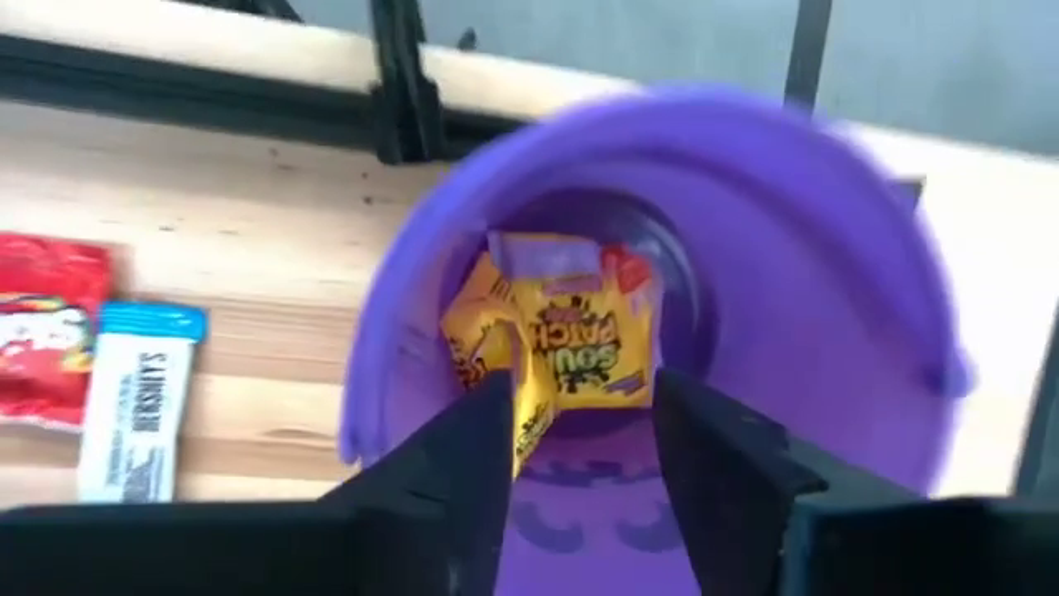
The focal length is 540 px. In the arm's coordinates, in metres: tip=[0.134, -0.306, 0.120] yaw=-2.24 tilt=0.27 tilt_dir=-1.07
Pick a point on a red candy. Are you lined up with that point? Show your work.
Red candy: pixel (57, 272)
Where the gripper would land: (538, 318)
Error right in the picture ~ -0.180 m
Error up in the picture ~ 0.018 m
Picture right, in the arm's axes = (cos(yaw), sin(yaw)) = (cos(-2.24), sin(-2.24)) = (-0.620, -0.784)
Picture up, in the arm's axes = (-sin(yaw), cos(yaw)) = (0.784, -0.620)
Move = error right * picture right + error up * picture up = -0.180 * (-0.620, -0.784) + 0.018 * (0.784, -0.620) = (0.126, 0.130) m
New position = tip + move = (0.134, -0.306) + (0.126, 0.130) = (0.260, -0.176) m
Length of the move = sqrt(0.126**2 + 0.130**2) = 0.181 m
Lined up (within 0.02 m)? 0.181 >= 0.02, so no
